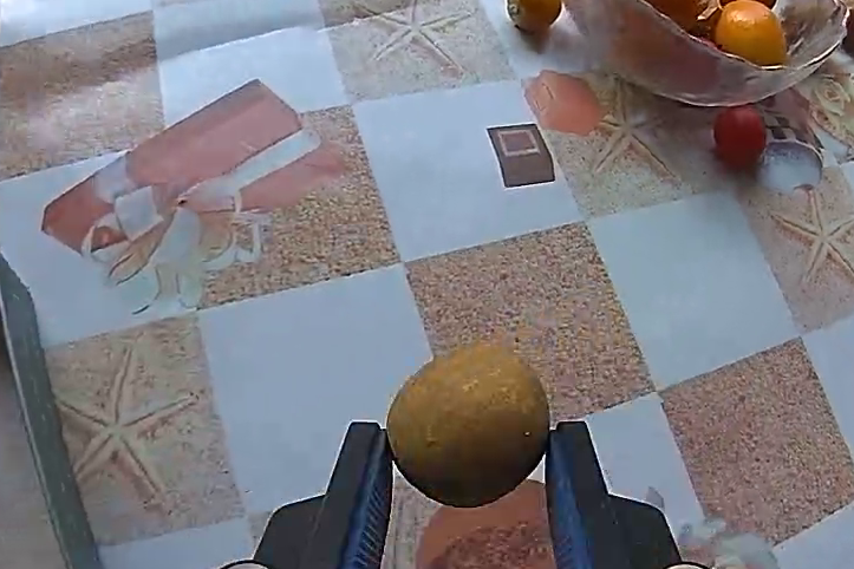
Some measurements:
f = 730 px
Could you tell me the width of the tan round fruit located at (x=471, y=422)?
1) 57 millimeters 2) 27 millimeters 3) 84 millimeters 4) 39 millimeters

2)

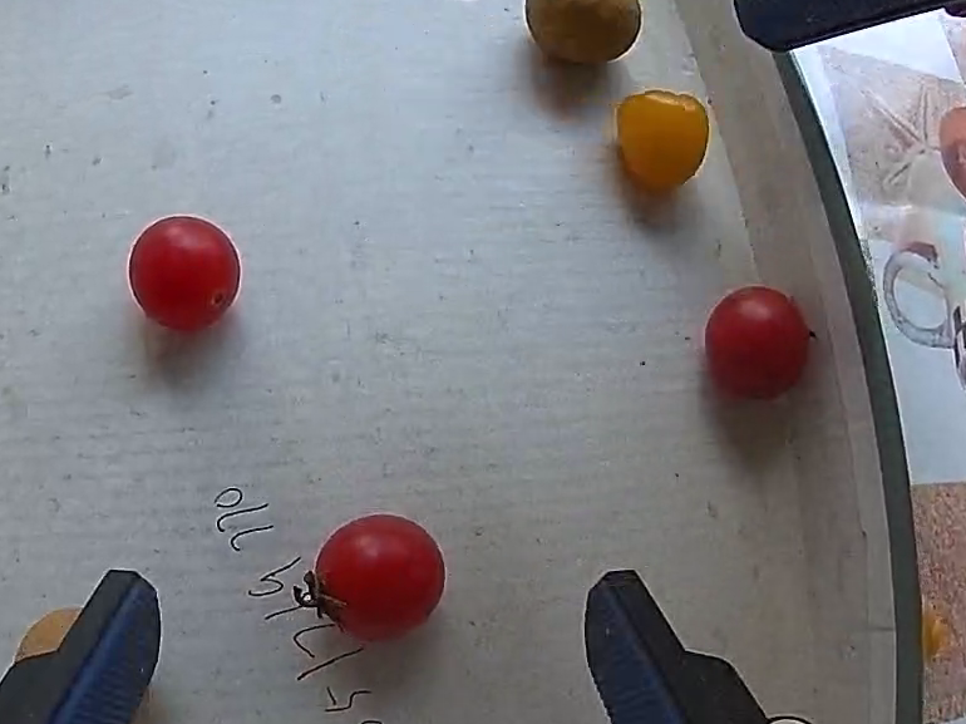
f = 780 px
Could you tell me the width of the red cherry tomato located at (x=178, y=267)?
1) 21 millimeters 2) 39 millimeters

1)

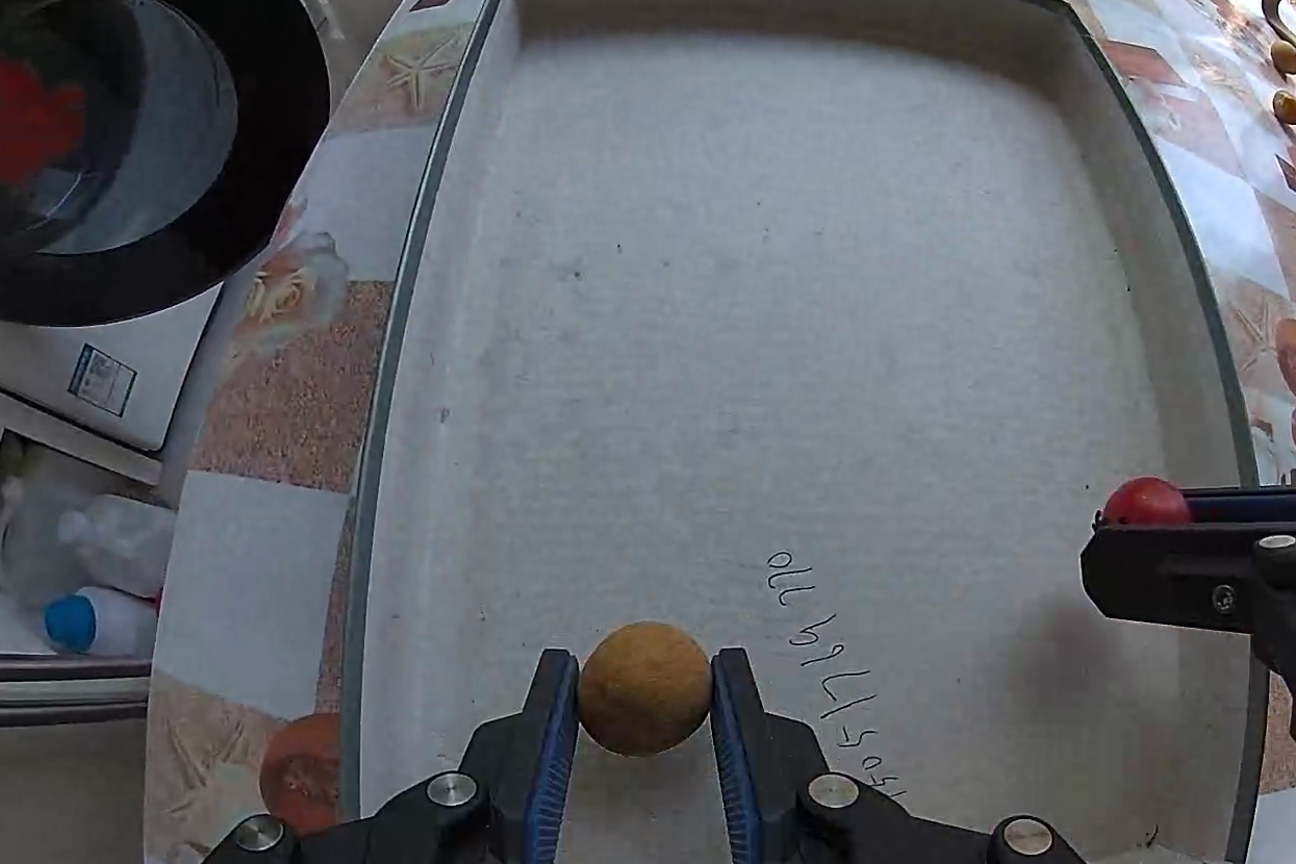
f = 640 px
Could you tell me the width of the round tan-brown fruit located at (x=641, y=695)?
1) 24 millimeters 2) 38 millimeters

1)

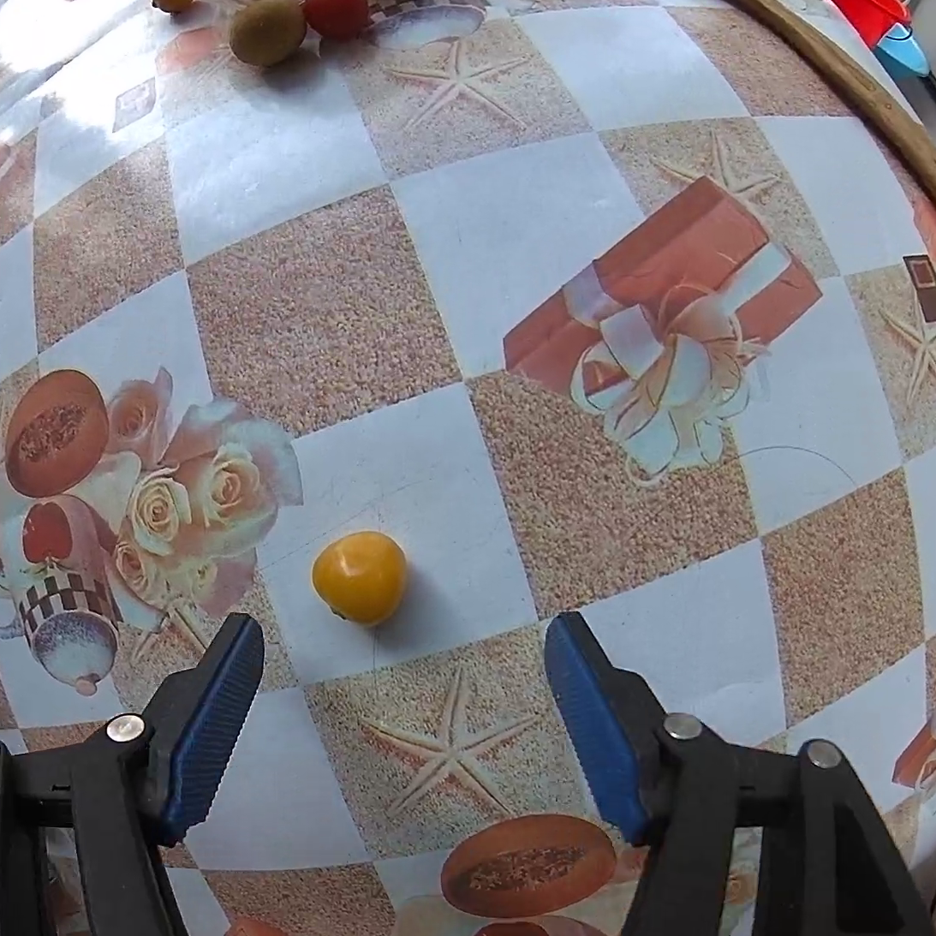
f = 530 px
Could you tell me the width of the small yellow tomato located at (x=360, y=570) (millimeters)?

21 millimeters.

